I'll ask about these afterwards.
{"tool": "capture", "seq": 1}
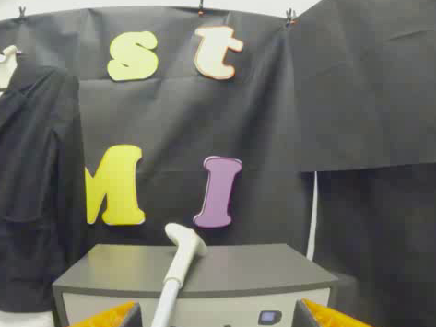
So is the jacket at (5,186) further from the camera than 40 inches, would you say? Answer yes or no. No.
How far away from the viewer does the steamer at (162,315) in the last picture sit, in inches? Maybe 15.7 inches.
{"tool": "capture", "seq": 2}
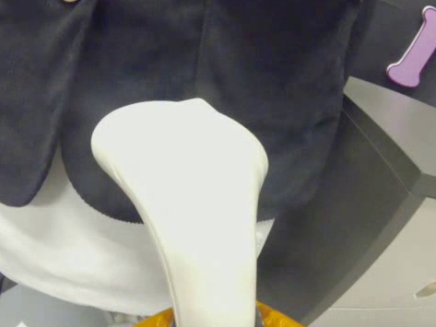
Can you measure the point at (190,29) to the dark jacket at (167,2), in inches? Around 1.0 inches.
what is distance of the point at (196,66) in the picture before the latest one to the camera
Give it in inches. 42.1 inches.
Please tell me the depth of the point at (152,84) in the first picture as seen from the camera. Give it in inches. Roughly 41.3 inches.
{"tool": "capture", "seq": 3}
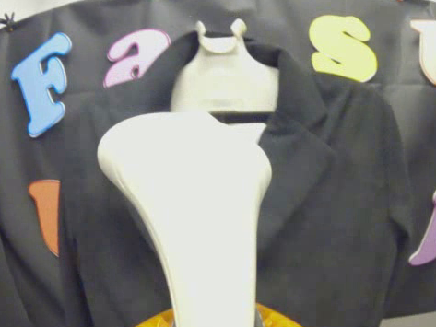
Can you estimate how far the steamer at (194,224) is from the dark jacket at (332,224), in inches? Approximately 7.9 inches.
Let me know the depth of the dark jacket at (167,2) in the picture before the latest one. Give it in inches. Depth: 6.1 inches.
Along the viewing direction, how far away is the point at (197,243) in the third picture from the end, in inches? I'd estimate 24.8 inches.
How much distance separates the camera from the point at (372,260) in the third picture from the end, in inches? Its depth is about 29.0 inches.
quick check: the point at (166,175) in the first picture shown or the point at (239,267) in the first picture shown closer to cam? The point at (239,267) in the first picture shown is nearer the lens.
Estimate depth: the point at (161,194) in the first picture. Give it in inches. Roughly 40.7 inches from the viewpoint.
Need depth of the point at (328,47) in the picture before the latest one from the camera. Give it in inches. The camera is 6.8 inches from the point at (328,47) in the picture before the latest one.
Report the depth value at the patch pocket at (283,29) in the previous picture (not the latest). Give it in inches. I'd say 6.3 inches.
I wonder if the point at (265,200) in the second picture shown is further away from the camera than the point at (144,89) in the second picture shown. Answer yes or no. Yes.
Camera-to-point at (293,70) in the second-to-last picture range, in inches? Around 6.9 inches.
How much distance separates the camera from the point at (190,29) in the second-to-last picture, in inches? It's roughly 6.4 inches from the lens.
